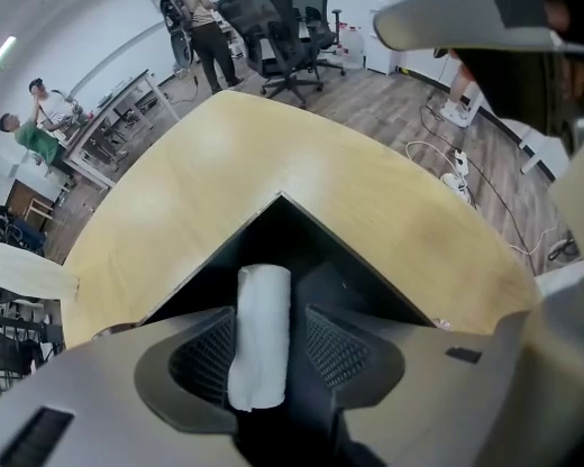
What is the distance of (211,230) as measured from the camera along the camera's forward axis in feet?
0.496

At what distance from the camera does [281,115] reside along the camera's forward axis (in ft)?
0.646

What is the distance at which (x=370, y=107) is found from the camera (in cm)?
127.3

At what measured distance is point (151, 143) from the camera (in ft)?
5.230

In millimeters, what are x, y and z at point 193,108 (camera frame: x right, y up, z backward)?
(-1281, 1708, -1721)

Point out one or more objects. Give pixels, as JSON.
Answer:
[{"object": "white roll", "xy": [259, 328]}]

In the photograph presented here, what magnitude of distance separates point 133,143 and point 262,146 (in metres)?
3.129

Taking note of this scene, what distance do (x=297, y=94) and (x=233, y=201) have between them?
1670 millimetres

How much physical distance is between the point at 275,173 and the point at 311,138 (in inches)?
2.36

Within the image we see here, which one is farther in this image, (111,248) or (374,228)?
(111,248)

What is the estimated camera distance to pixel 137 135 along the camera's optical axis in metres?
1.803

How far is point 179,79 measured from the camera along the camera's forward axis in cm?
259.4

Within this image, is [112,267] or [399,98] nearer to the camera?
[112,267]

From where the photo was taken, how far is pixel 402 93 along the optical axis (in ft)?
4.375

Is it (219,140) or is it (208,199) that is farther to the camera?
(219,140)

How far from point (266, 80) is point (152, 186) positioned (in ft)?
7.847

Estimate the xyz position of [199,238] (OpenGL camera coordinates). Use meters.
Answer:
(-0.090, -0.006, -0.151)

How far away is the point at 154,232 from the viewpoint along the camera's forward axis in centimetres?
16.5
